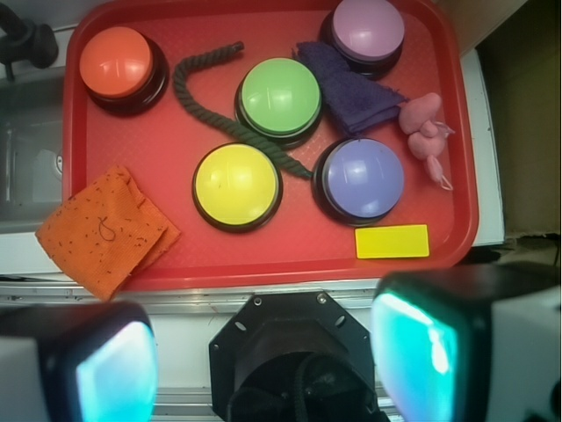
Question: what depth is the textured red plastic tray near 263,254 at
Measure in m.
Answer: roughly 0.298 m

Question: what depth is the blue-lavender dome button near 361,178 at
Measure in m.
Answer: roughly 0.263 m

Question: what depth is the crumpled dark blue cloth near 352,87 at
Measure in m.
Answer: roughly 0.274 m

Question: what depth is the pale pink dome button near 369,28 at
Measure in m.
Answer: roughly 0.264 m

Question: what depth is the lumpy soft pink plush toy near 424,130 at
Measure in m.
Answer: roughly 0.263 m

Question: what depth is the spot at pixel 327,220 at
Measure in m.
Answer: roughly 0.296 m

